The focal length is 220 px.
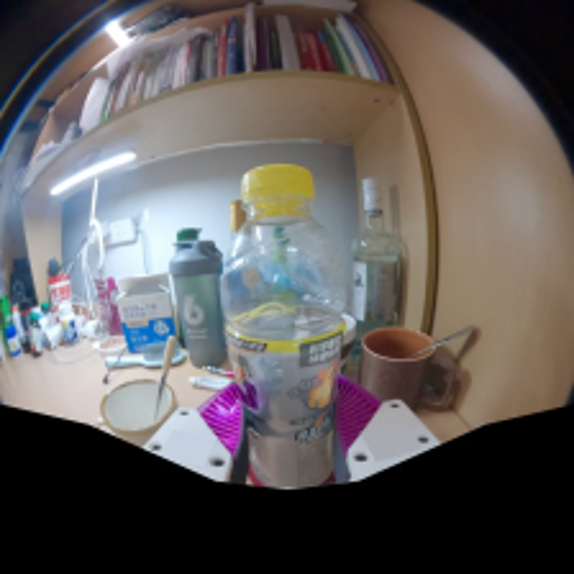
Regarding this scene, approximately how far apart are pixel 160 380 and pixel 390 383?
0.258 m

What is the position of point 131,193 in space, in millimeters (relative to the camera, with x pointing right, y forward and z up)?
(-521, 560, 308)

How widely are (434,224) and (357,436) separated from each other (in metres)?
0.285

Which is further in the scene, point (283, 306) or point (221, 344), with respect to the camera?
point (221, 344)

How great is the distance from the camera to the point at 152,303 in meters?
0.398

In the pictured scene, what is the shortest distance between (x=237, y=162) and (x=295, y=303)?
62.2 cm

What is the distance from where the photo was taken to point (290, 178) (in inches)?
3.51

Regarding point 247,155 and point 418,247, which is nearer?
point 418,247

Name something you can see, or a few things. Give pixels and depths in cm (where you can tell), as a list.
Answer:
- strainer [139,403]: 18.9 cm
- brown cup [401,362]: 20.2 cm
- clear bottle [285,321]
- table [52,390]

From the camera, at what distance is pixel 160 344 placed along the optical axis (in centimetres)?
37.1

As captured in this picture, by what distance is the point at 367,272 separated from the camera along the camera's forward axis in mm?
322

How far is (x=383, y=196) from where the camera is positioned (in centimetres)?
37.2

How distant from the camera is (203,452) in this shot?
61 millimetres

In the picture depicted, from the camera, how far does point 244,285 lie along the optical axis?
0.087 metres

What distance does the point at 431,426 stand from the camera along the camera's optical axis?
18.9 cm

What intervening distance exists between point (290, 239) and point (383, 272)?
26.9 cm

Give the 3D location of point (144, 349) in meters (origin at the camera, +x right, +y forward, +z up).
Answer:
(-0.280, 0.358, -0.125)

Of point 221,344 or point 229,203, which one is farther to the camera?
point 229,203
